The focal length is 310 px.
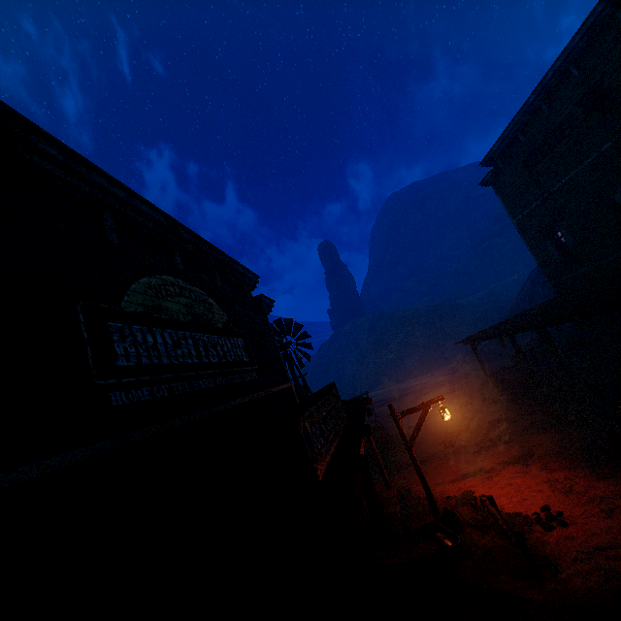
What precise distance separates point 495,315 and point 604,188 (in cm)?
4258

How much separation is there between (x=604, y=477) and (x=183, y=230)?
1186 cm

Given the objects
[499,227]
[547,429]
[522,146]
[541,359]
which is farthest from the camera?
[499,227]

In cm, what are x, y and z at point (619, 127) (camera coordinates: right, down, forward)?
(1131, -670, 1137)

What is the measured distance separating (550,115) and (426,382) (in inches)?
1079

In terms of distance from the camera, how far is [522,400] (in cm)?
1603

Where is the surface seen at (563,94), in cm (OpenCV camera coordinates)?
(1040, -888, 1277)

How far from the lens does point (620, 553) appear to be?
223 inches

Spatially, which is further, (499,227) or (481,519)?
(499,227)

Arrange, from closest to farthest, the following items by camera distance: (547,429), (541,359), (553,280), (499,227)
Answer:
(547,429) < (553,280) < (541,359) < (499,227)

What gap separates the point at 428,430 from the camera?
17422 mm

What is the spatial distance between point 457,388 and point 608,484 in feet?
60.8

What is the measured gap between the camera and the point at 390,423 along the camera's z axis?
22547 mm

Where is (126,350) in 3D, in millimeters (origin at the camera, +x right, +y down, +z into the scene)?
(-2482, 544, 4191)

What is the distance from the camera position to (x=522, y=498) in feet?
27.3

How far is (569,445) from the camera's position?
9984 mm

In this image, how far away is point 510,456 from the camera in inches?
425

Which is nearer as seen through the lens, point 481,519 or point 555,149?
point 481,519

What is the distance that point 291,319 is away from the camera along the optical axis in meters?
16.2

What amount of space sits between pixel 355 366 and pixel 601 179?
4948cm

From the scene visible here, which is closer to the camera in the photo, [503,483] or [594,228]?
[503,483]

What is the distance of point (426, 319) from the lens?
53156 mm

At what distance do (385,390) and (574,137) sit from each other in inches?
1372
